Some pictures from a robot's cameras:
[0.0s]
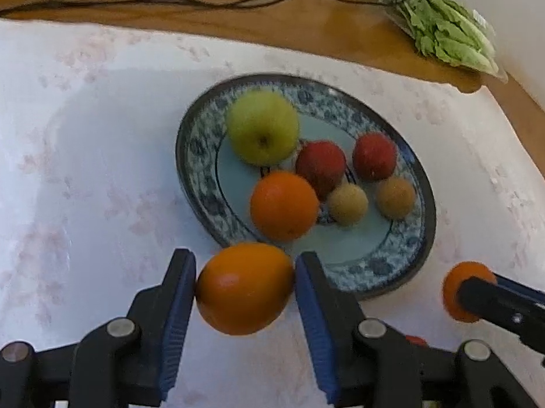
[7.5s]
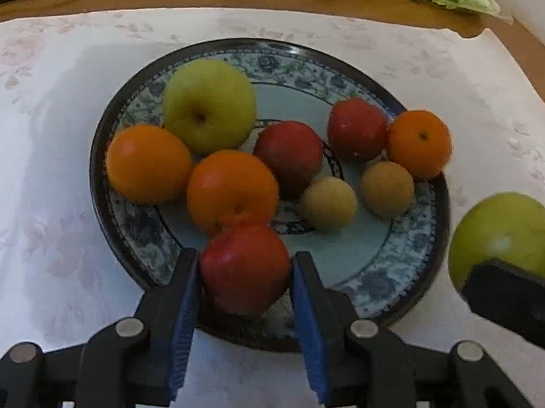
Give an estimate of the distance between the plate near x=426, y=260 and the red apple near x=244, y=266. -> About 9.3 cm.
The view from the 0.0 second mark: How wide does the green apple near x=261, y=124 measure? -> I'd estimate 4.3 cm.
